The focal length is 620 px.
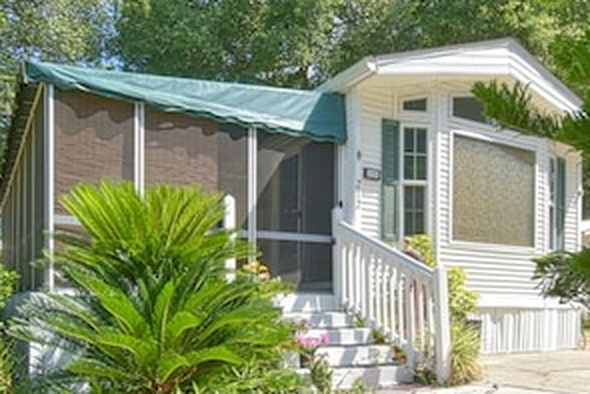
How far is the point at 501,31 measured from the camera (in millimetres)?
15269

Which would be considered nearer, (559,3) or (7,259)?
(559,3)

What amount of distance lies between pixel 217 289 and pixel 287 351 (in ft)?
3.17

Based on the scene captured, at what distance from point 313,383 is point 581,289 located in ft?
11.2

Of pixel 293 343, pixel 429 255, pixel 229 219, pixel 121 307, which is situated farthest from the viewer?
pixel 429 255

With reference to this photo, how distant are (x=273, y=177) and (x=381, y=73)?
1770mm

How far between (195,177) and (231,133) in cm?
69

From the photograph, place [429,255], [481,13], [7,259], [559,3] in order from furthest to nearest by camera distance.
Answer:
1. [481,13]
2. [7,259]
3. [429,255]
4. [559,3]

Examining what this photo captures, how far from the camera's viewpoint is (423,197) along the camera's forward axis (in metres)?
8.21

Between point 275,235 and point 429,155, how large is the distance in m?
2.32

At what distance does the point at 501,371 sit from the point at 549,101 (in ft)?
13.7

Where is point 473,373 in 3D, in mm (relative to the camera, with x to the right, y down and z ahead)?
(1726, 1703, 5726)

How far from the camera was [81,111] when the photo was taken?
6532 mm

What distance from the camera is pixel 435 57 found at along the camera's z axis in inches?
309

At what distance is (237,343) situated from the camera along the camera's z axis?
4225 millimetres

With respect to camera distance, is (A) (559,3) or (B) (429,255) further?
(B) (429,255)

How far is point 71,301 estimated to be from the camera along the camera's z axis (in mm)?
4280

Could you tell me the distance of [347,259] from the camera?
274 inches

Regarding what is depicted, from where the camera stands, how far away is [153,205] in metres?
4.42

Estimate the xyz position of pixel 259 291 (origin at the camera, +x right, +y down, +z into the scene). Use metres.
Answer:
(-0.26, 0.70, 4.55)

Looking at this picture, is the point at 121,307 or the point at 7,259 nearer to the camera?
the point at 121,307

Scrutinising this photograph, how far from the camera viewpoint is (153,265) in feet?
14.4

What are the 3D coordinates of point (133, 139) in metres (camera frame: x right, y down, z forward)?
(-1.65, -0.56, 6.77)
